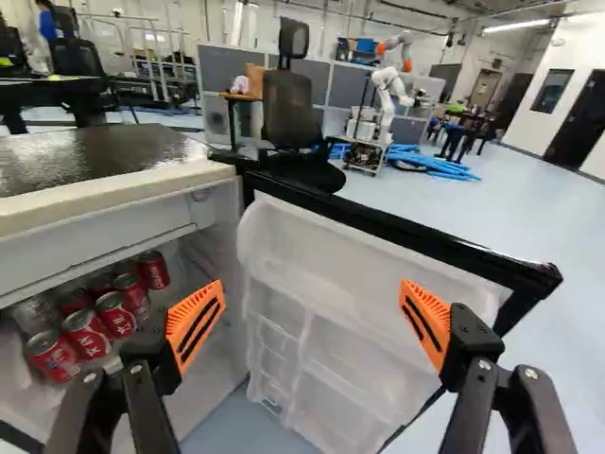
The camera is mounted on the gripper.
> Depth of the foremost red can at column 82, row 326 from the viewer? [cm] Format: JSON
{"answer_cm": 42.9}
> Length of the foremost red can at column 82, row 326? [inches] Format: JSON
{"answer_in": 4.4}
